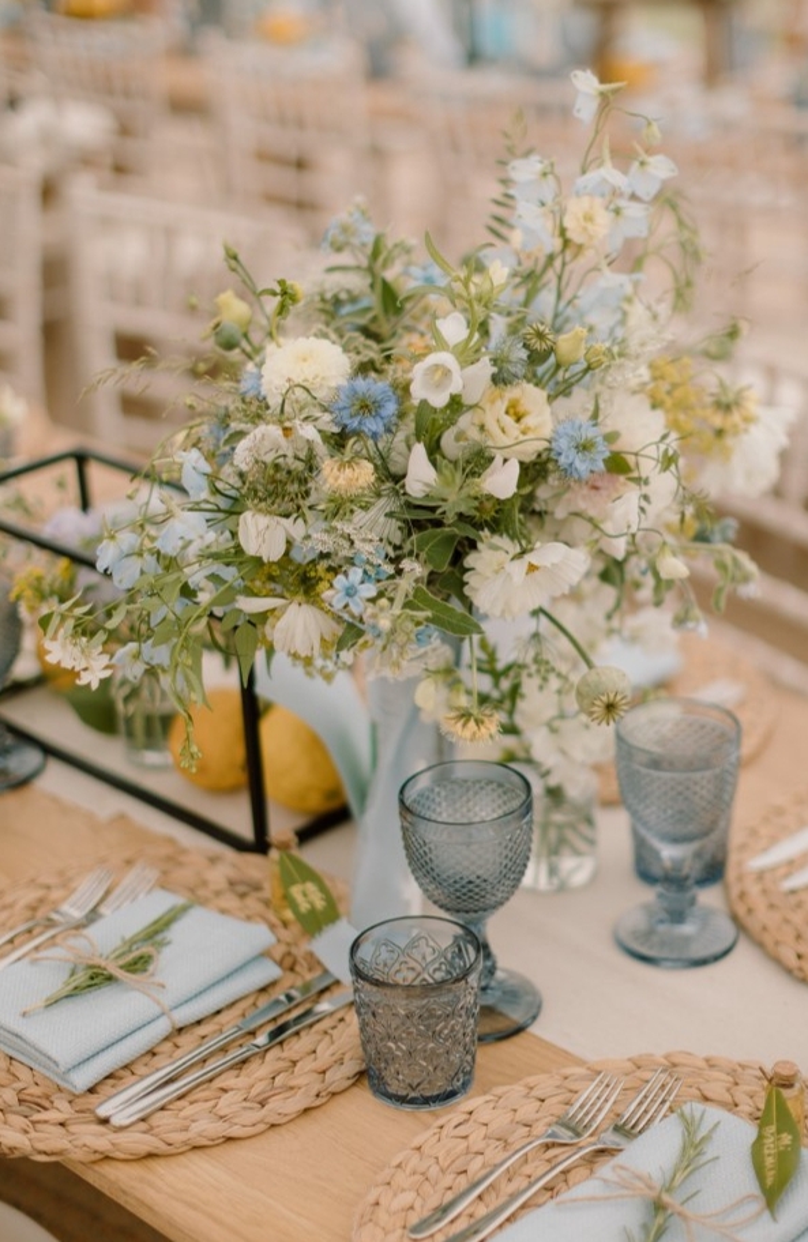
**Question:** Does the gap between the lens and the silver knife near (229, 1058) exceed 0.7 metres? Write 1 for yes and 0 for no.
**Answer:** 1

